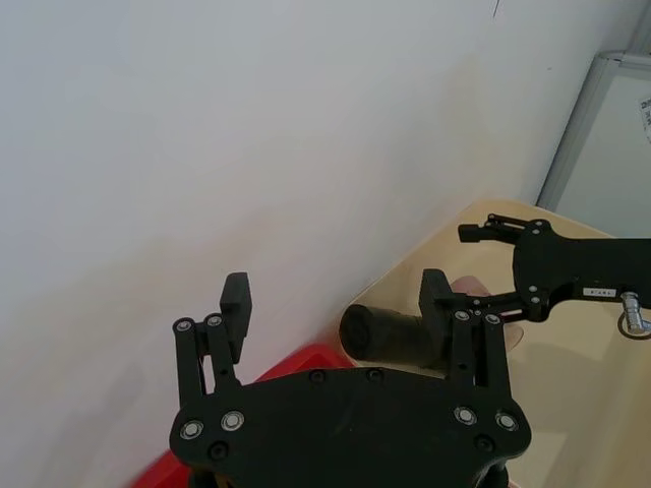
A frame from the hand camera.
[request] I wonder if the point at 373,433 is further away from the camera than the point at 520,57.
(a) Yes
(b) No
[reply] b
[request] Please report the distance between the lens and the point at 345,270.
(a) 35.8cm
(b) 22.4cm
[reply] a
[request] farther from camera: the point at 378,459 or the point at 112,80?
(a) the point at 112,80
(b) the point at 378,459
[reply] a
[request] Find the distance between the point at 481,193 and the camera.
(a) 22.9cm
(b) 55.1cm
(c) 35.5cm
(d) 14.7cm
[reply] b
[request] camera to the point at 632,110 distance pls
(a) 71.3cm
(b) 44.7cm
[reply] a
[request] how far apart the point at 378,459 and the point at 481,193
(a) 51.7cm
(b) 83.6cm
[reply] a
